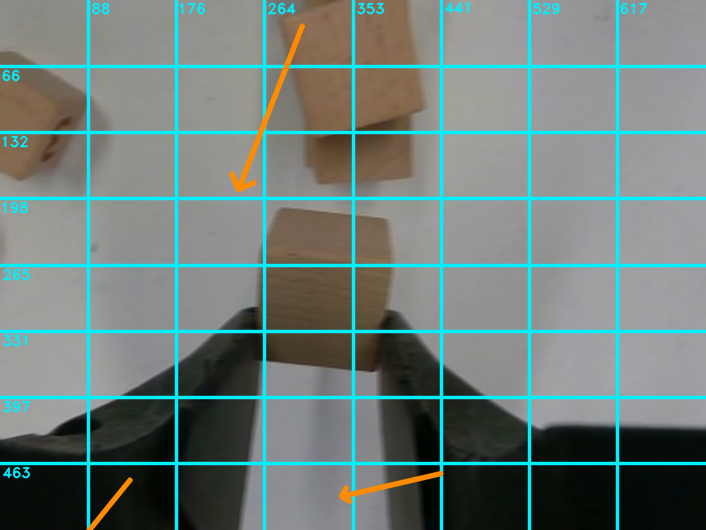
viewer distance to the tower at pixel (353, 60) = 13.5 centimetres
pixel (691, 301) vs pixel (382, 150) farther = pixel (691, 301)
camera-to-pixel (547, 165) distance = 22.4 centimetres
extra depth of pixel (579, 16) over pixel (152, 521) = 13.9 centimetres
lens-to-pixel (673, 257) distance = 24.2 centimetres
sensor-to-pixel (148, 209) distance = 21.7 centimetres
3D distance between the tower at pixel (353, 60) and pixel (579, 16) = 11.6 centimetres
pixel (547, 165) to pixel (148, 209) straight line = 15.6 centimetres
